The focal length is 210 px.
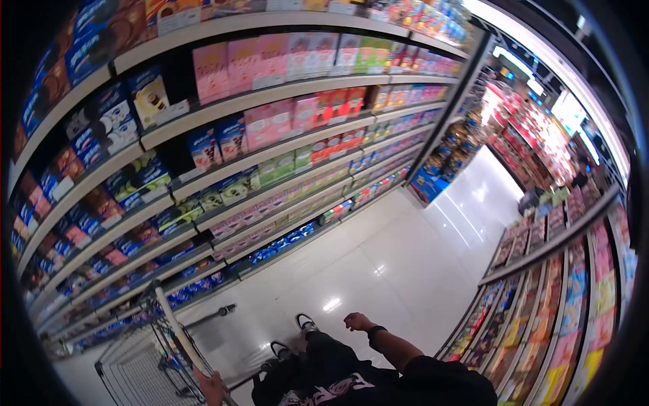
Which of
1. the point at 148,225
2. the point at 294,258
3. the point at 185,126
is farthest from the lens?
the point at 294,258

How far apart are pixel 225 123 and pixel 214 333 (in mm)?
1316

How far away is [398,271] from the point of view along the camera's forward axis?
56.81 inches

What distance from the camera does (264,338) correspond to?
43.89 inches

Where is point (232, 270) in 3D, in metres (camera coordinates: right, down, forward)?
(-0.595, 0.438, 1.183)

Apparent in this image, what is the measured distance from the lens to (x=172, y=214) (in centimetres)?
60.7

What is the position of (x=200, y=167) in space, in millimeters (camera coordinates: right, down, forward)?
(-384, -105, 550)

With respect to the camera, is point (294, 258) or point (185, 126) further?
point (294, 258)

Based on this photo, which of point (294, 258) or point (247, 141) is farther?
point (294, 258)

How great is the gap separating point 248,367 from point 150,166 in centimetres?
128.4

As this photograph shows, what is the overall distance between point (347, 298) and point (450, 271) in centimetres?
99.0

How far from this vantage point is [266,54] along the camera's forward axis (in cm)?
41.6

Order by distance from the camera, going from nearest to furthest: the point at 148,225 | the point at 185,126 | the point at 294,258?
the point at 185,126
the point at 148,225
the point at 294,258

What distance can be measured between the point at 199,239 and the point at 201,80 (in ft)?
2.302

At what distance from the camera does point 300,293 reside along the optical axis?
4.404 feet

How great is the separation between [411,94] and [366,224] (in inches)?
39.49

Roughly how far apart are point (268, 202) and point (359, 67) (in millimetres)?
693

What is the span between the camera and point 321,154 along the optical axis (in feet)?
3.036

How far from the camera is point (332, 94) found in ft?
2.259

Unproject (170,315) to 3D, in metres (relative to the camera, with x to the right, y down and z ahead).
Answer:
(-0.442, 0.322, 0.401)

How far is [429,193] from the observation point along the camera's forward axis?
1.775m

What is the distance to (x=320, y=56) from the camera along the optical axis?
19.74 inches
